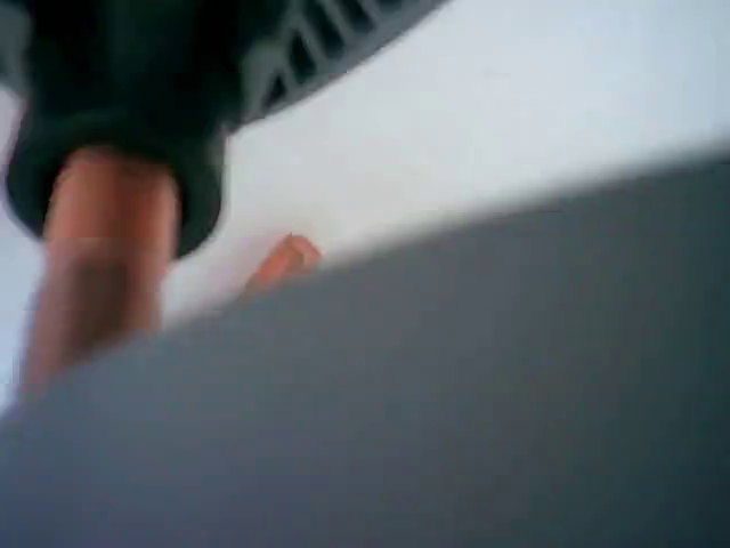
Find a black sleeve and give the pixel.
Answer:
[115, 114]

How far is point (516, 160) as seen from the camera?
0.303 m

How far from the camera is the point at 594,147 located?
0.305 m
